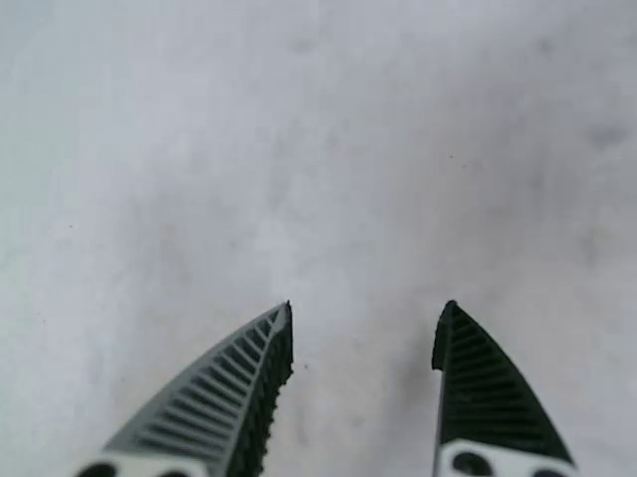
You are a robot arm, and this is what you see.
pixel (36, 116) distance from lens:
22.3 cm.
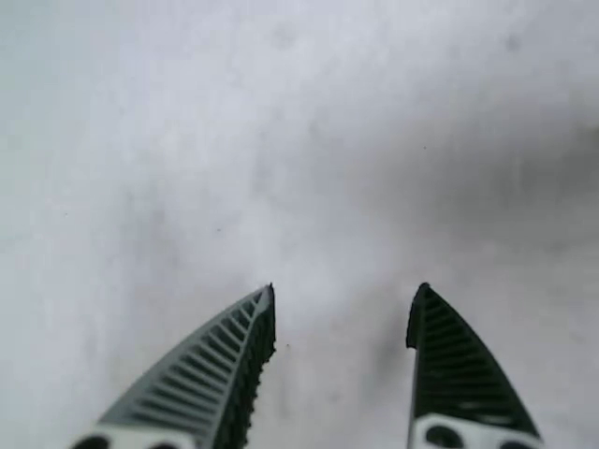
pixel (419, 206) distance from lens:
13.7 cm.
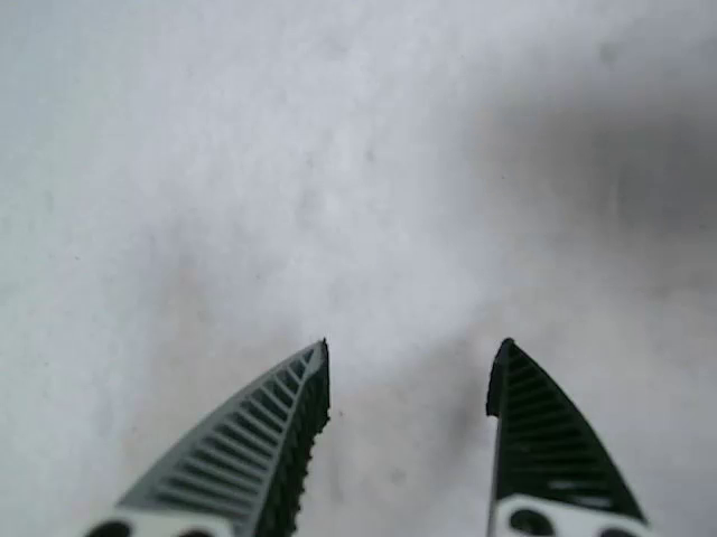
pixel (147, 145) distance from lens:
20.7 cm.
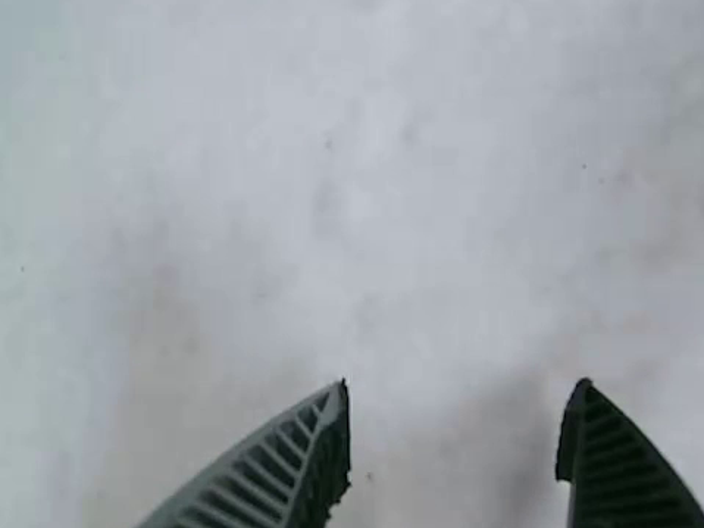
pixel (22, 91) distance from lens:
22.3 cm.
